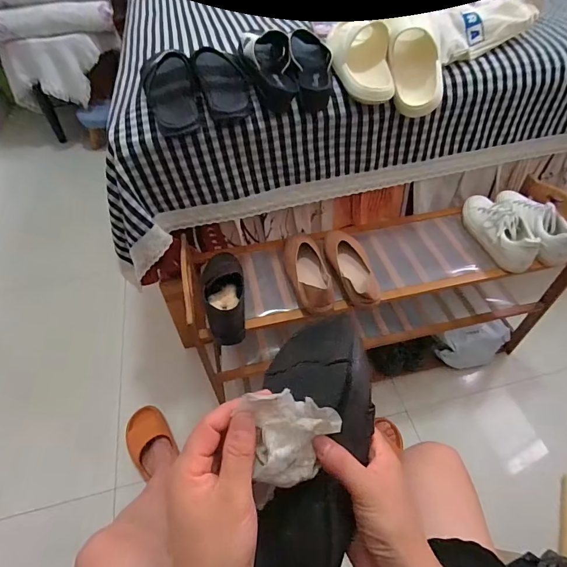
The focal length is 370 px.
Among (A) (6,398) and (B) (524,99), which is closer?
(B) (524,99)

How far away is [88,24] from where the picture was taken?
1.675m

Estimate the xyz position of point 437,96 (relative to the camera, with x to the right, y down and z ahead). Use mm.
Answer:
(303, -367, 724)

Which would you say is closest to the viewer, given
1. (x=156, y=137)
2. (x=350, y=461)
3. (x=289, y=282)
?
(x=350, y=461)

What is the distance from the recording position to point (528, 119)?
871mm

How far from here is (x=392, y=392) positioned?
1049 mm

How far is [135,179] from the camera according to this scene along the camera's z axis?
2.416ft

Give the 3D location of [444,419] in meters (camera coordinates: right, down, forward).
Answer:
(0.451, 0.379, 1.032)

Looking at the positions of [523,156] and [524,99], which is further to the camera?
[523,156]

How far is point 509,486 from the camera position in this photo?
36.81 inches

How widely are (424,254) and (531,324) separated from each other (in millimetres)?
428

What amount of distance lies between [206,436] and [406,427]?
888 mm

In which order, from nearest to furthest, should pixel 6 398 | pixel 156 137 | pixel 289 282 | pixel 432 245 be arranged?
pixel 156 137 → pixel 289 282 → pixel 432 245 → pixel 6 398

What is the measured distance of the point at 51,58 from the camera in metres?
1.711

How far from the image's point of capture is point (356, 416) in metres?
0.316

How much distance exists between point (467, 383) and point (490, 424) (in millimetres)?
118

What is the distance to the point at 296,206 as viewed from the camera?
0.889 meters

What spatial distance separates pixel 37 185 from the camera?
1.889m

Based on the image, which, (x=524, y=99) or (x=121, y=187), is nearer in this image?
(x=121, y=187)

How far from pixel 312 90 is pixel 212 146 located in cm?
22.1

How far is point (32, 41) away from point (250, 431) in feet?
6.980

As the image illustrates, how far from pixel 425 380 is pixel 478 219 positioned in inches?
18.73

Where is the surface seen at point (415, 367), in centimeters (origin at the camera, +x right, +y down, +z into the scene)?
(38.4, 24.3, 107.4)
